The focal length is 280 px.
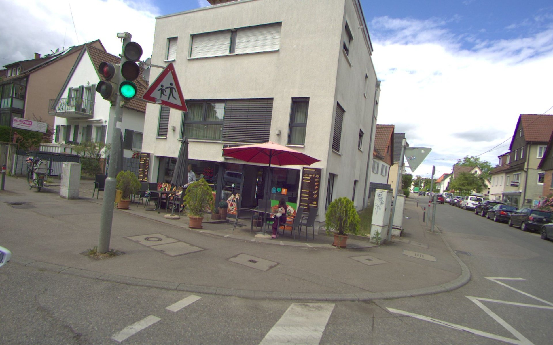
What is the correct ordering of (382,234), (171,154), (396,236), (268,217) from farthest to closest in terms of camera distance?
(171,154), (396,236), (268,217), (382,234)

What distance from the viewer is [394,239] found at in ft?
30.7

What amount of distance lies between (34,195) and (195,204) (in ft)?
20.7

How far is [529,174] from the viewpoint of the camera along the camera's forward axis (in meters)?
32.6

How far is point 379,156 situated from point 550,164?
50.4 feet

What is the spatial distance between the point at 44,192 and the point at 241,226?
7213mm

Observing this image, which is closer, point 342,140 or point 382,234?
point 382,234

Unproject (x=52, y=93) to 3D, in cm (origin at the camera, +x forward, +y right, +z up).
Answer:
(2746, -2173, 804)

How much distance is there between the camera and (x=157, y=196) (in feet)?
35.6

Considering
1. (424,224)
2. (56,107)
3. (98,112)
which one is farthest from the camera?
(56,107)

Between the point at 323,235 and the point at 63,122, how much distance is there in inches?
914

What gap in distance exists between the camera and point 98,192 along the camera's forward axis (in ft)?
41.9

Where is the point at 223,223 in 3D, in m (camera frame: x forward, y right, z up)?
(10.21, -1.95, -1.51)

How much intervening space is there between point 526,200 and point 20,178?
45.0 m

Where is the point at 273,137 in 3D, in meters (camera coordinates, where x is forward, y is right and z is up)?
(10.36, -0.17, 1.49)

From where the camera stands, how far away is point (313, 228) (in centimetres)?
961

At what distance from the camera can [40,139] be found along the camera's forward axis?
17025mm

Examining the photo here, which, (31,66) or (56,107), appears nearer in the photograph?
(56,107)

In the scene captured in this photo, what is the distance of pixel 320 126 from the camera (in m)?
9.62

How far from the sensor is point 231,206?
37.3 feet

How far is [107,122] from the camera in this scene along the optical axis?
61.4 ft

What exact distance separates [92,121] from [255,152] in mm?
16946

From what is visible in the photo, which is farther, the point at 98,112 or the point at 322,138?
the point at 98,112
